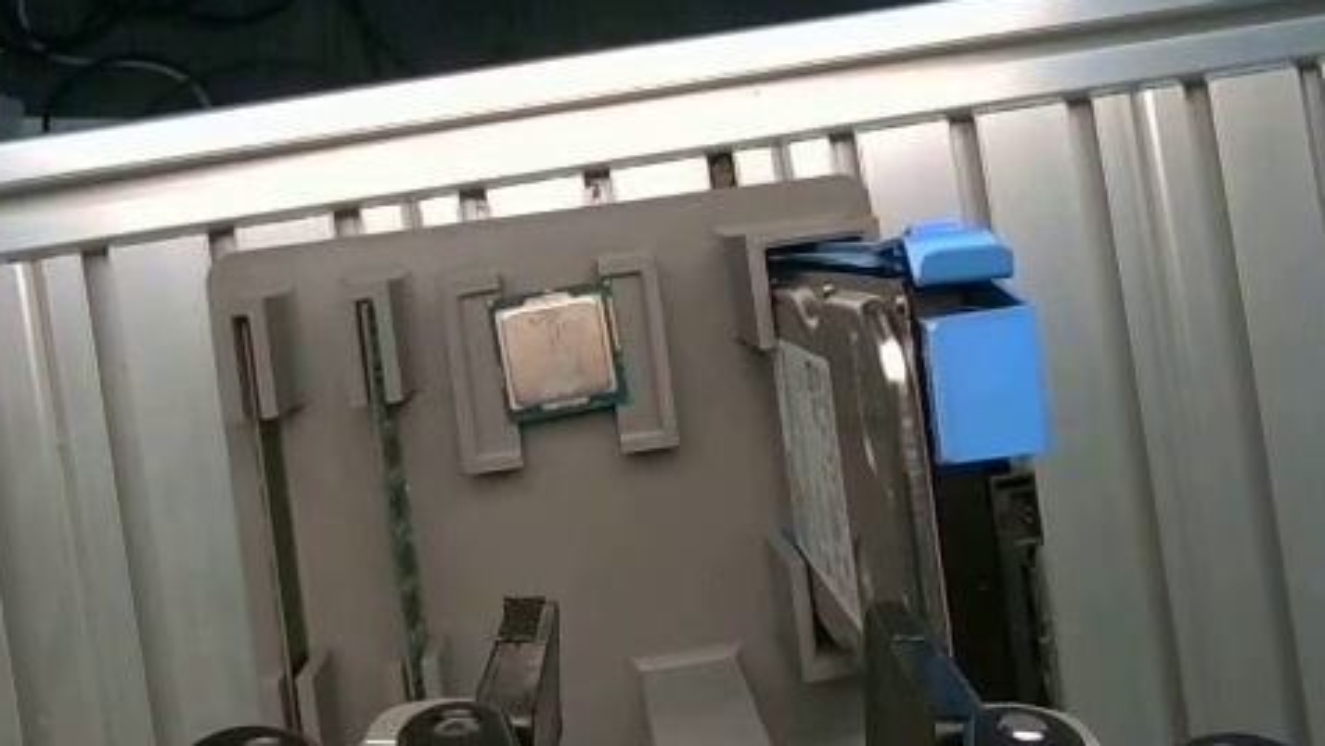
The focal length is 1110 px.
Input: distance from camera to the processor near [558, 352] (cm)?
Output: 32.8 cm
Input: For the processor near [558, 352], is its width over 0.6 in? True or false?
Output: true
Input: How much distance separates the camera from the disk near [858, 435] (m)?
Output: 0.226 m
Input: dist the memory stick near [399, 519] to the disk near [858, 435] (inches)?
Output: 6.1 in
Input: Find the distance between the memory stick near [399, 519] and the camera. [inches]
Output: 12.6 in
